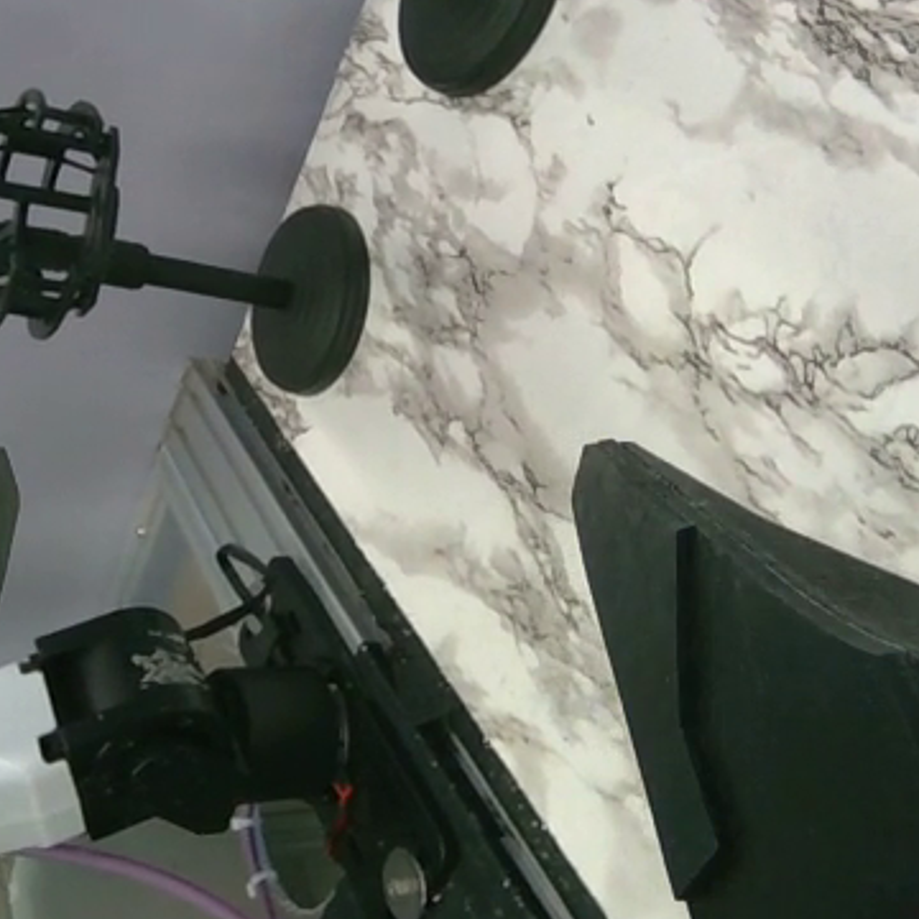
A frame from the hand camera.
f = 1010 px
> Need the left-right offset of the small black stand at pixel column 47, row 162 wrt the fingertips.
12.7 centimeters to the left
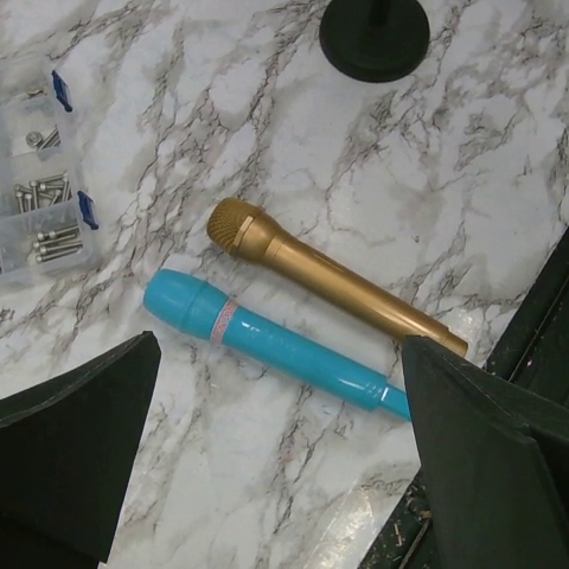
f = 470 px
> Need the left-right offset of the small black stand at pixel column 375, row 40 wrt the fingertips.
7.8 centimeters to the right
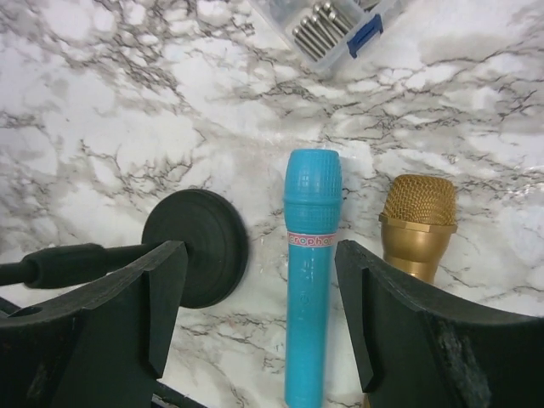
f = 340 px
> Need the left-right offset of the microphone at pixel column 418, row 214 wrt the fingertips.
9.6 centimeters to the right
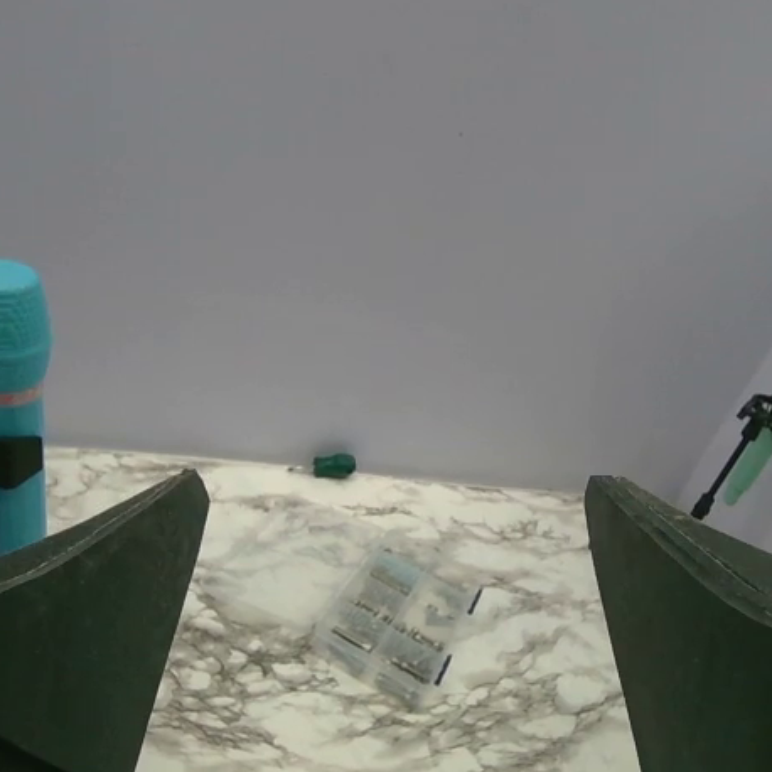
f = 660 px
> Need the left-right offset of the blue microphone wrt the fingertips.
20.7 centimeters to the left
